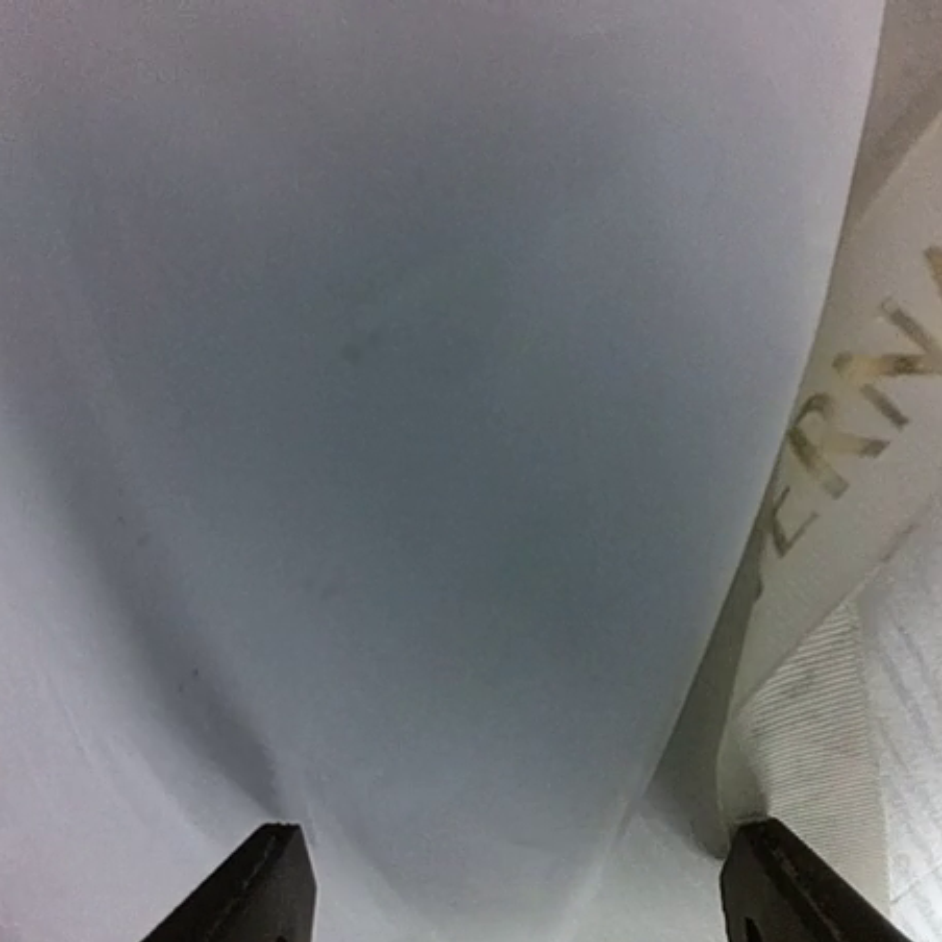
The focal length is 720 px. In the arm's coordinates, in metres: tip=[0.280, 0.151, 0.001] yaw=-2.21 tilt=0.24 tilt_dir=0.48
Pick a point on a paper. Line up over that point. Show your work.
Paper: pixel (386, 417)
Where the gripper would land: (541, 827)
Error right in the picture ≈ -0.018 m
Error up in the picture ≈ 0.063 m
Picture right, in the arm's axes = (cos(yaw), sin(yaw)) = (cos(-2.21), sin(-2.21)) = (-0.597, -0.803)
Picture up, in the arm's axes = (-sin(yaw), cos(yaw)) = (0.803, -0.597)
Move = error right × picture right + error up × picture up = -0.018 × (-0.597, -0.803) + 0.063 × (0.803, -0.597) = (0.061, -0.023) m
New position = tip + move = (0.280, 0.151) + (0.061, -0.023) = (0.341, 0.128) m
Length of the move = √(0.061² + (-0.023)²) = 0.065 m
Lined up before moving (within 0.02 m)? 0.065 ≥ 0.02, so no
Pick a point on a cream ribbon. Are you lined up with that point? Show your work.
Cream ribbon: pixel (909, 355)
Where the gripper would land: (541, 827)
Error right in the picture ≈ 0.039 m
Error up in the picture ≈ 0.072 m
Picture right, in the arm's axes = (cos(yaw), sin(yaw)) = (cos(-2.21), sin(-2.21)) = (-0.597, -0.803)
Picture up, in the arm's axes = (-sin(yaw), cos(yaw)) = (0.803, -0.597)
Move = error right × picture right + error up × picture up = 0.039 × (-0.597, -0.803) + 0.072 × (0.803, -0.597) = (0.035, -0.074) m
New position = tip + move = (0.280, 0.151) + (0.035, -0.074) = (0.315, 0.077) m
Length of the move = √(0.035² + (-0.074)²) = 0.082 m
Lined up (within 0.02 m)? 0.082 ≥ 0.02, so no
